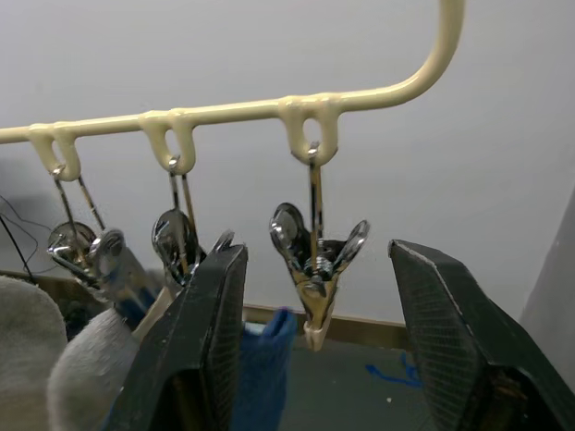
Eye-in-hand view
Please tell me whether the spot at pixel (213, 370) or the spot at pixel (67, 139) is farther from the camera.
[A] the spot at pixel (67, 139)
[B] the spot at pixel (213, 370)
[A] the spot at pixel (67, 139)
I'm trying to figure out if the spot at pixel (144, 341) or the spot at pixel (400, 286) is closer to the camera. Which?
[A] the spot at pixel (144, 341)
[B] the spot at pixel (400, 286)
[A] the spot at pixel (144, 341)
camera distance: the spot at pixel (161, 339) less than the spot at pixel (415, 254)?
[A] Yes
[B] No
[A] Yes
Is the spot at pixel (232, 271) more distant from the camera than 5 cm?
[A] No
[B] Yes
[B] Yes
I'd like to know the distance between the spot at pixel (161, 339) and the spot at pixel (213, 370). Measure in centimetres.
1.1 cm
